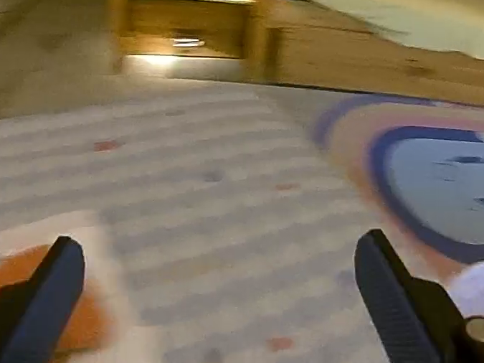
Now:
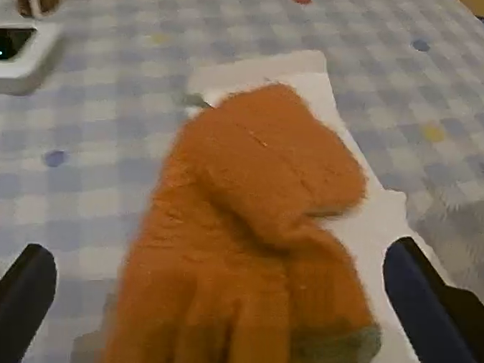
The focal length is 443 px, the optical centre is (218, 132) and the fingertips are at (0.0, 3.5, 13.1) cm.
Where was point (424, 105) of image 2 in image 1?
[198, 238]
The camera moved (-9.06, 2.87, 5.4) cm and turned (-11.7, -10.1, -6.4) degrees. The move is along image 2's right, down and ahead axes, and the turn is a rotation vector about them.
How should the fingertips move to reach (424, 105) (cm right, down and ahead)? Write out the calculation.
Same point in image 1: (198, 238)
Lens distortion: too large to triangulate
Depth ~ 24.7 cm
Right of the camera ~ 12.5 cm
Down from the camera ~ -1.7 cm
From the fingertips = (right, down, depth) - fingertips = (12.5, -1.7, 24.7) - (0.0, 3.5, 13.1) = (12.5, -5.2, 11.6) cm
Is that point where the fingertips would close? no
